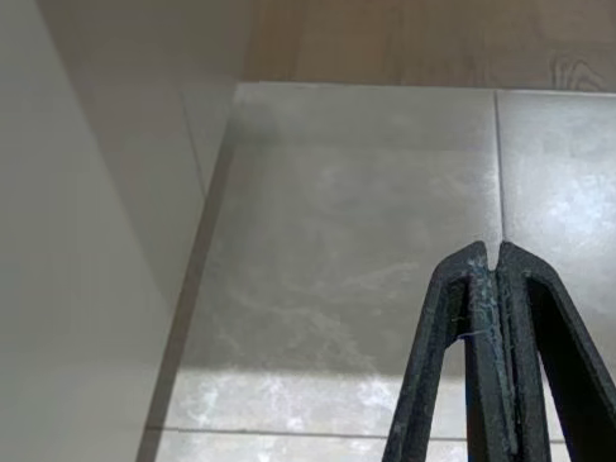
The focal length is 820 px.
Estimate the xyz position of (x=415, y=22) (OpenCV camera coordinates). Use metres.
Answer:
(0.189, -0.357, 1.456)

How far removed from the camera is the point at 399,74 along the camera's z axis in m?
1.346

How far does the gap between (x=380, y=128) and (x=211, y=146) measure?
314 mm

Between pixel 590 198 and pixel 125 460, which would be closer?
pixel 125 460

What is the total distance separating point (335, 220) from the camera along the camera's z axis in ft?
3.617

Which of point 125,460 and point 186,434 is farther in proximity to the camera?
point 186,434

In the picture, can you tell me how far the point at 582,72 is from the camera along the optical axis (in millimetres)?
1324

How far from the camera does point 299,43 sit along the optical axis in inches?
56.29

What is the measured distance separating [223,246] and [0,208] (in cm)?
58.0

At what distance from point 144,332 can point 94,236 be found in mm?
152

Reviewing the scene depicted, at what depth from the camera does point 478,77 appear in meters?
1.328

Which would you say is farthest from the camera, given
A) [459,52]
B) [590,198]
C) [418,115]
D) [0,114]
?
[459,52]

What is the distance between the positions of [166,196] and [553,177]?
1.851 ft

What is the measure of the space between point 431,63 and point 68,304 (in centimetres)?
89.9

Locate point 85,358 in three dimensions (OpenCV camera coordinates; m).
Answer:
(-0.166, 0.098, 0.647)

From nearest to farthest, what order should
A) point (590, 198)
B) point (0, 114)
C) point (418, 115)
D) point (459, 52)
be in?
point (0, 114) < point (590, 198) < point (418, 115) < point (459, 52)

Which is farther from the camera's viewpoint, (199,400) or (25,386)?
(199,400)

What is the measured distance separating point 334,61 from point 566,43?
391 mm

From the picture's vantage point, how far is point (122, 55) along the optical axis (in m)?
0.706

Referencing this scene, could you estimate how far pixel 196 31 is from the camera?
3.079 feet

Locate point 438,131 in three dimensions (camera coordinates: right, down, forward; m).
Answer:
(0.193, -0.145, 1.222)

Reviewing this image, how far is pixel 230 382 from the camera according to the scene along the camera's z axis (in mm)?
935

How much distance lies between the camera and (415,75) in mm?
1343
